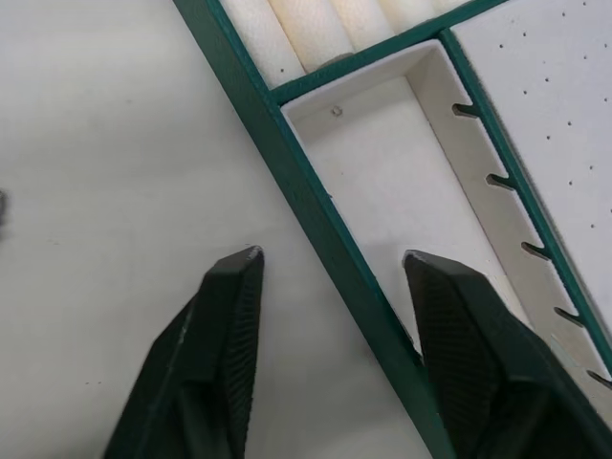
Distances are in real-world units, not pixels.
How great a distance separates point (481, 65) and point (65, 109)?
105 millimetres

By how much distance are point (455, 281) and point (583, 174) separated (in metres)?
0.064

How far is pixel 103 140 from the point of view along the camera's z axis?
0.093 m

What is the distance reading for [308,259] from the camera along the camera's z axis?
103 mm

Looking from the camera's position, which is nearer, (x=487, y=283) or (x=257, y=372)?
(x=487, y=283)

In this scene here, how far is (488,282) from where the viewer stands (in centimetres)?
7.2

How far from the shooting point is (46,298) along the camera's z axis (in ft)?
0.286

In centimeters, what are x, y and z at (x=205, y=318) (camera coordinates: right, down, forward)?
(-1.7, 1.5, 6.5)

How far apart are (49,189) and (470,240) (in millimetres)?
113

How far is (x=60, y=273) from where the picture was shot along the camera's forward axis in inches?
3.49

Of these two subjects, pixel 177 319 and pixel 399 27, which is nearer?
pixel 177 319

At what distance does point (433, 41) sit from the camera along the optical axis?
94 mm

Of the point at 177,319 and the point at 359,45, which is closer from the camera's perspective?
the point at 177,319

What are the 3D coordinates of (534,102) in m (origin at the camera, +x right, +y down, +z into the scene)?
(0.062, -0.035, 0.101)

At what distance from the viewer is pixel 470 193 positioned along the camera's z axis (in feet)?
0.360

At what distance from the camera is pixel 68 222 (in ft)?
0.294

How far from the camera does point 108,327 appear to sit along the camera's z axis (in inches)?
3.56

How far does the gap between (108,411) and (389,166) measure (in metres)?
0.095

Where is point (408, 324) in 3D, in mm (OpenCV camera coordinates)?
(29, 27, 106)

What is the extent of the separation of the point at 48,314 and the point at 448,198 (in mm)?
108

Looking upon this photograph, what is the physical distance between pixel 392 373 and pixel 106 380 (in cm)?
7.2
